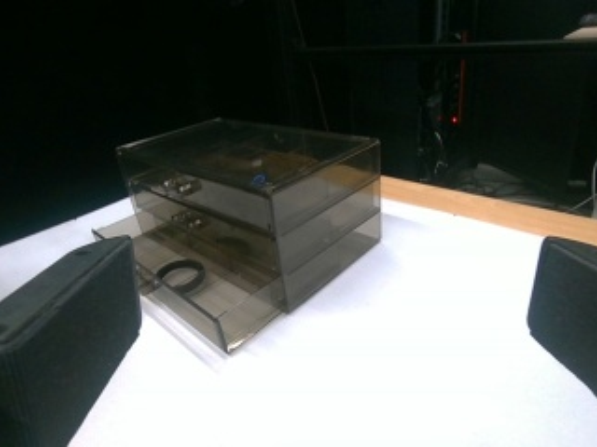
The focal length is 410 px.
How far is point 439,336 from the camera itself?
0.29 meters

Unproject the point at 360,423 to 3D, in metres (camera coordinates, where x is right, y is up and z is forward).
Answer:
(0.036, -0.115, 0.232)

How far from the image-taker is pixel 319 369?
270 millimetres

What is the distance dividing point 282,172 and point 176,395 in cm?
23.8

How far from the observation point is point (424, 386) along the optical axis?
252 millimetres

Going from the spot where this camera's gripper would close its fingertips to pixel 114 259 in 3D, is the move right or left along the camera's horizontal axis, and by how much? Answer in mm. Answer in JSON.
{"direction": "left", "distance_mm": 42}

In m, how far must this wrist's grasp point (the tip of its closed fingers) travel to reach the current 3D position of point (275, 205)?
0.17

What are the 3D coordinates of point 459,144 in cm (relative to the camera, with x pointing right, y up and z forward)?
(81.1, 39.9, 205.6)

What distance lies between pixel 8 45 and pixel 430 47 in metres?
1.00

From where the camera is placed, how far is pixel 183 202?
0.36 m

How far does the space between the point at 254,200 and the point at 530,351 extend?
0.21 metres

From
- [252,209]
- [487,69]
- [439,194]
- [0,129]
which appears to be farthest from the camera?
[487,69]

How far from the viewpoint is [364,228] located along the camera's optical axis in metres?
0.37

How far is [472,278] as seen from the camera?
0.34m

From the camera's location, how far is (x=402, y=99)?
1.57 m

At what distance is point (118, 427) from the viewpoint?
242 mm

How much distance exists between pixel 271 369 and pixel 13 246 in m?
0.39

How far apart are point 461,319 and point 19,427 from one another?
0.30 m

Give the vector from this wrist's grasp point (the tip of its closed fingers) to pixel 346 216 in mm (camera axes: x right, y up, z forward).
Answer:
(34, 12, 234)

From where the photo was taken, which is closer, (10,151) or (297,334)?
(297,334)

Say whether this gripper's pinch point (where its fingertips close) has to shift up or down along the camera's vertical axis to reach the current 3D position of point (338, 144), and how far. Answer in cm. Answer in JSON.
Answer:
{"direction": "up", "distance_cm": 7.9}

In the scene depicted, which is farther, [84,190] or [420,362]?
[84,190]

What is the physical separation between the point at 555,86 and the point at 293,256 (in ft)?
5.53

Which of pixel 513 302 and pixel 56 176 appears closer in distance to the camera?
pixel 513 302

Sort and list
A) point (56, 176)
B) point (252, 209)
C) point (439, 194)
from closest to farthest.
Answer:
point (252, 209) → point (439, 194) → point (56, 176)

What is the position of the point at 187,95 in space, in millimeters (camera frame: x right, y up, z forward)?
(-320, 368, 1158)

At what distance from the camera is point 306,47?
1.40m
